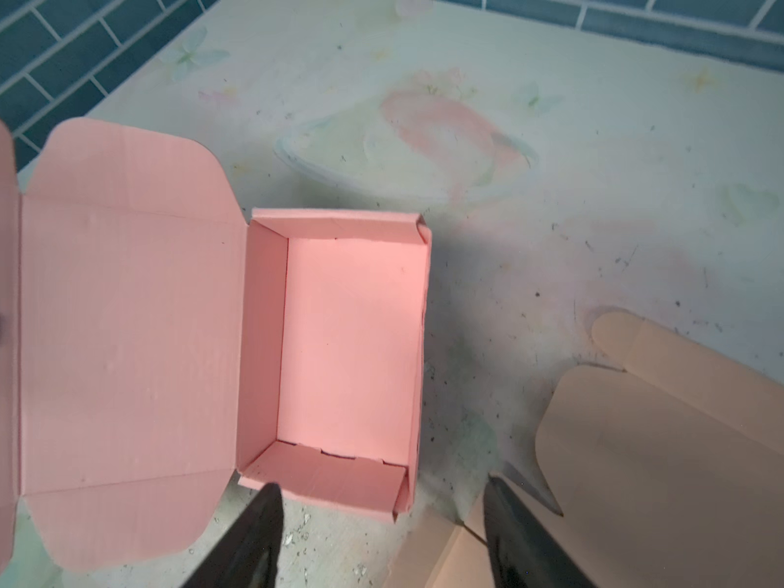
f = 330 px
Input: Were the lid @ x=133, y=225 moved across to the gripper's other side, would it appear right of the gripper in the image?
[a] no
[b] yes
Output: [b] yes
Input: For someone facing the lens head-on, which arm, right or left, would have to reach across their body to touch the pink box @ x=205, y=346?
[a] left
[b] right
Output: [a] left
Input: If a hook dragged the pink box @ x=205, y=346 horizontally until it lined up with the picture's centre, would it move right or left?
[a] left
[b] right
Output: [b] right
